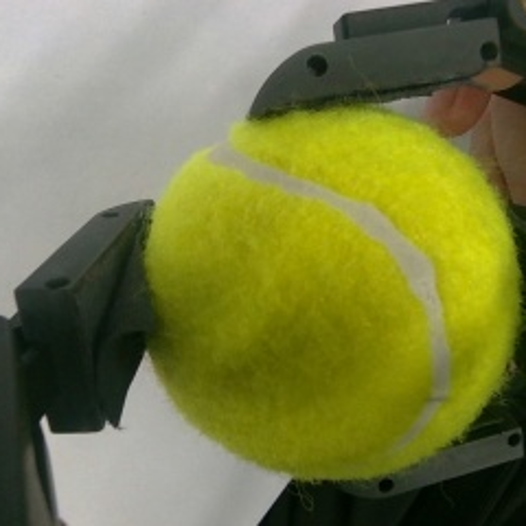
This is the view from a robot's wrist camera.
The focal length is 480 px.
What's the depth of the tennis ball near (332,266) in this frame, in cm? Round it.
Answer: The camera is 7 cm from the tennis ball near (332,266).
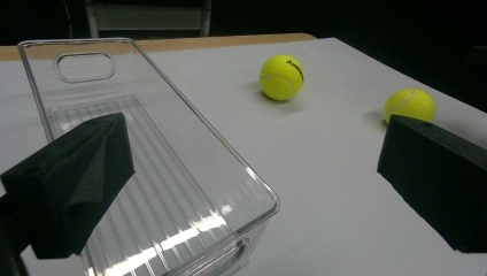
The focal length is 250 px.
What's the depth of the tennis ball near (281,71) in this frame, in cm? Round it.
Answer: The camera is 35 cm from the tennis ball near (281,71).
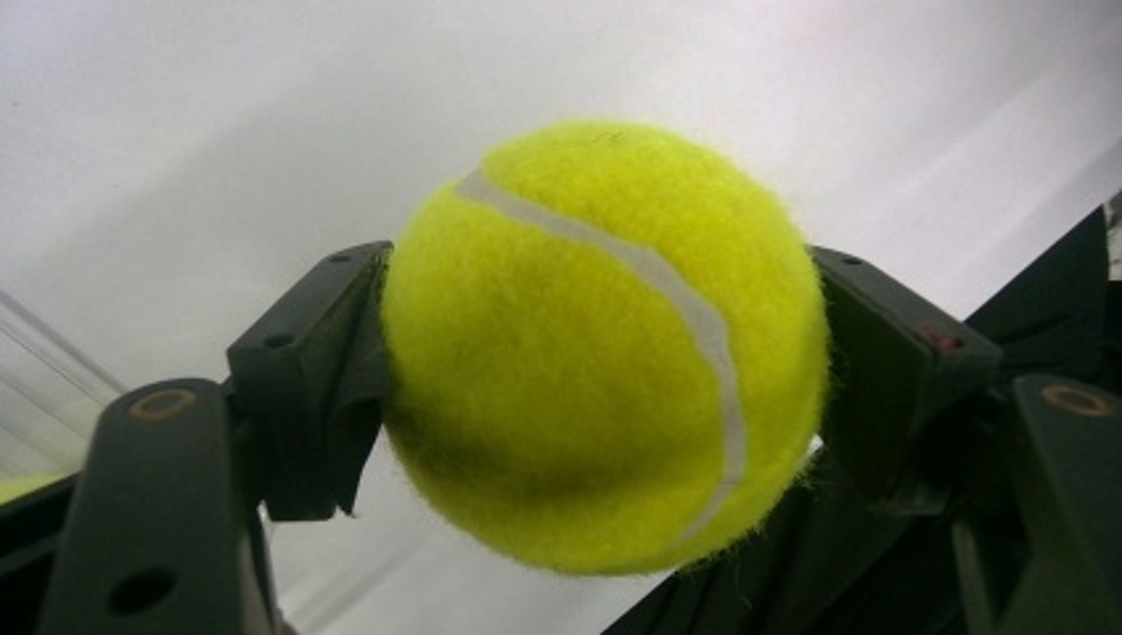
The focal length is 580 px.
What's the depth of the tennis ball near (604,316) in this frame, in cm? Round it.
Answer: The camera is 7 cm from the tennis ball near (604,316).
